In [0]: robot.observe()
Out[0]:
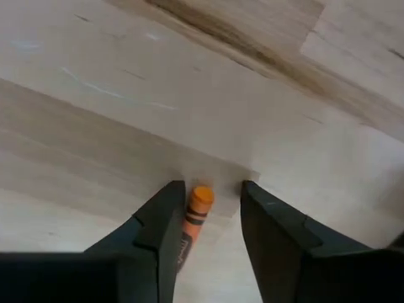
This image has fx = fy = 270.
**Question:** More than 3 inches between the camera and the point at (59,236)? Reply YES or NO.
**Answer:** YES

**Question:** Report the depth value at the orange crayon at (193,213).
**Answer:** Around 4.2 inches

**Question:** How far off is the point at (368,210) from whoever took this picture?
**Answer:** Around 4.8 inches

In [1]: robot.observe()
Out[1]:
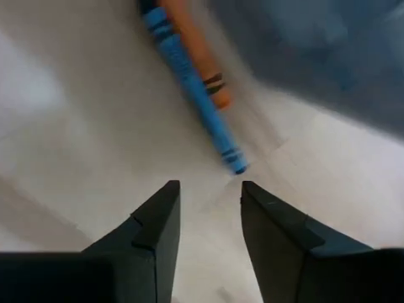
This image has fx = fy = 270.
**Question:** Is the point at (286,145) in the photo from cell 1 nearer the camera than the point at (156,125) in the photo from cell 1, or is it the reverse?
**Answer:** The point at (156,125) in the photo from cell 1

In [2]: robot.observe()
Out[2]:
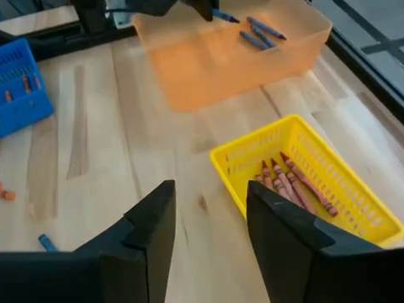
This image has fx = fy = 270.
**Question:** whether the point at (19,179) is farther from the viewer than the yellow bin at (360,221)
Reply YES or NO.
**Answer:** YES

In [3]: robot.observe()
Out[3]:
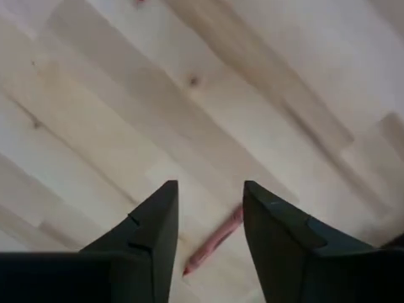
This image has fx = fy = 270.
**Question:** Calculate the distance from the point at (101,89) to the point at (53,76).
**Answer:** Around 1.3 inches

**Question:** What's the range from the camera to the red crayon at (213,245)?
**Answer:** Around 9.1 inches

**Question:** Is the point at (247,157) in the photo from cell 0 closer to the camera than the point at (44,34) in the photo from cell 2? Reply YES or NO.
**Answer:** YES

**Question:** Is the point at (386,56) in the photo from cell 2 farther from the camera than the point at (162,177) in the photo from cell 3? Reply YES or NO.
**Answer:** YES

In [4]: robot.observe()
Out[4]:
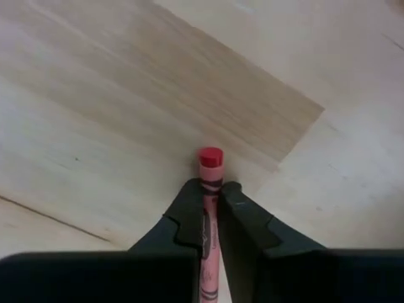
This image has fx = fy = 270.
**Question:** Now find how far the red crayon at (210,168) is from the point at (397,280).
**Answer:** Around 2.5 inches

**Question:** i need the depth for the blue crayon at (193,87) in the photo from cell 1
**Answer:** Around 4.6 inches

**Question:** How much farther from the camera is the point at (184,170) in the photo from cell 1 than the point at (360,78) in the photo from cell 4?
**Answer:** 1.7 inches

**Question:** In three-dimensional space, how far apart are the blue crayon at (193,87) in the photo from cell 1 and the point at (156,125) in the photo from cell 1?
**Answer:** Around 0.9 inches

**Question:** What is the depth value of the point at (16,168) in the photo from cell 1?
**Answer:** Around 4.3 inches

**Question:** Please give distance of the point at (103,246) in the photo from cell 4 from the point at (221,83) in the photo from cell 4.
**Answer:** Around 3.3 inches

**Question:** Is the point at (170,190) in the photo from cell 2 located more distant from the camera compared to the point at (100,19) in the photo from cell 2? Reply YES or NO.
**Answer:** NO

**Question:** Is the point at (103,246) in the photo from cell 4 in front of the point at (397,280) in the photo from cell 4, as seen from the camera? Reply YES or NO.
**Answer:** NO

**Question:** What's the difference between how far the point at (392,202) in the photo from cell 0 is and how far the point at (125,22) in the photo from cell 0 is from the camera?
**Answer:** Around 1.7 inches

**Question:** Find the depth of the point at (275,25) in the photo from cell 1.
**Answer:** Around 4.8 inches

